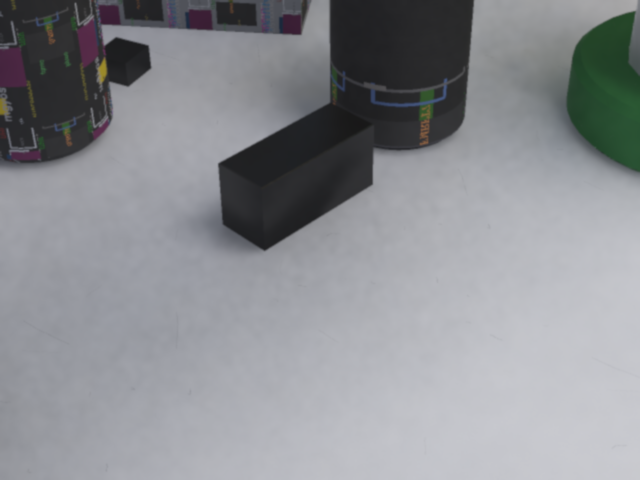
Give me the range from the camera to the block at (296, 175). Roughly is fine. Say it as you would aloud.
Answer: Fifty-four centimetres
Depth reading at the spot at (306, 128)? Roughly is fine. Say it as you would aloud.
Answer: Fifty-six centimetres
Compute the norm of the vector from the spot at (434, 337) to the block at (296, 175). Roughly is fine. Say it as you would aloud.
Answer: Ten centimetres
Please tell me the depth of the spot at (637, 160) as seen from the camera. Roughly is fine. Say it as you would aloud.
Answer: Fifty-nine centimetres
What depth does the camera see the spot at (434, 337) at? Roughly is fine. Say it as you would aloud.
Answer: Fifty centimetres
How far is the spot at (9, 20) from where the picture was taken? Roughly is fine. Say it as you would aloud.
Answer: Fifty-five centimetres
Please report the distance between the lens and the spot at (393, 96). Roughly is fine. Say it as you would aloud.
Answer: Fifty-nine centimetres
